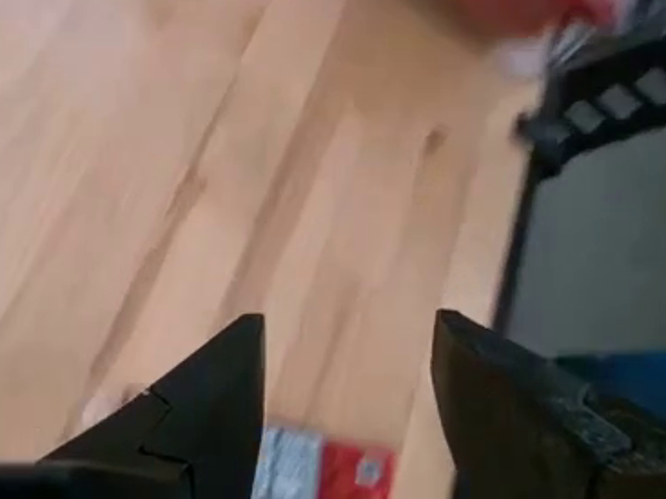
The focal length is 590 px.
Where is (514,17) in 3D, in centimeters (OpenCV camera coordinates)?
(12.7, -16.4, 41.7)

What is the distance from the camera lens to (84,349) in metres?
0.27

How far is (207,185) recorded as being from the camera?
0.32 metres

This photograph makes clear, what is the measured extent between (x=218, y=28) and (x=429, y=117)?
160 millimetres

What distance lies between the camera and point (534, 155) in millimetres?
471

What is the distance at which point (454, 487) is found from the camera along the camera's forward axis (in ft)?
1.22

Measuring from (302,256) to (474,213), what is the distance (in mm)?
147

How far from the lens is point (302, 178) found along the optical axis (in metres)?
0.35

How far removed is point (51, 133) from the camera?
281mm

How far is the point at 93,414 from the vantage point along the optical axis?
26.9 centimetres

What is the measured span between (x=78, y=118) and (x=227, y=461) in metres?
0.26

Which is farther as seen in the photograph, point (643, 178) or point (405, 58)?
point (643, 178)

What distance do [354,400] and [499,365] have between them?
273 mm

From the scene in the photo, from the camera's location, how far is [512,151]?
18.04 inches

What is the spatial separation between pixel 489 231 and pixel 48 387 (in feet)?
1.00

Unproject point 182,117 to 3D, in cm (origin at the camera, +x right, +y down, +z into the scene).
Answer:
(-8.4, -7.3, 32.0)

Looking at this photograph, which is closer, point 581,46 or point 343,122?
point 343,122

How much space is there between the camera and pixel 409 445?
0.36m

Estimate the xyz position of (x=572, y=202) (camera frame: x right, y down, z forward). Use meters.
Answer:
(0.673, -0.134, 1.691)

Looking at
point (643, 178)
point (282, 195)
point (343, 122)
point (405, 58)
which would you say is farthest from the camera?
point (643, 178)

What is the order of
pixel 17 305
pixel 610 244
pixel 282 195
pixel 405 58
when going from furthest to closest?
pixel 610 244, pixel 405 58, pixel 282 195, pixel 17 305

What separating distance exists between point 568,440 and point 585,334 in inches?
66.57

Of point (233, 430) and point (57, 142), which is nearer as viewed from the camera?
point (233, 430)
